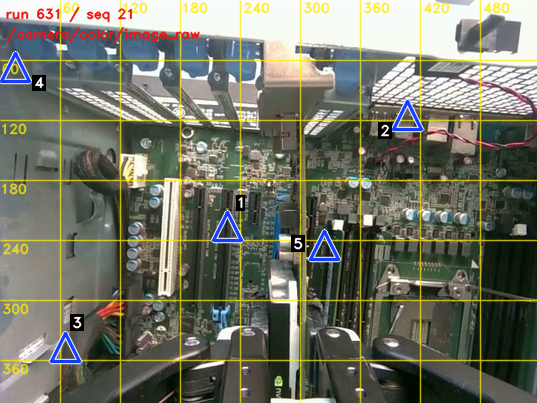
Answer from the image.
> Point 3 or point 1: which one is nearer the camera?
point 3
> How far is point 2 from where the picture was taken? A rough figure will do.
~0.23 m
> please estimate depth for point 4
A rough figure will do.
~0.14 m
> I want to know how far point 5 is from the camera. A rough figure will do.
~0.25 m
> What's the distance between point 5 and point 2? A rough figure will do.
~0.11 m
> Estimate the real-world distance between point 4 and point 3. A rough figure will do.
~0.15 m
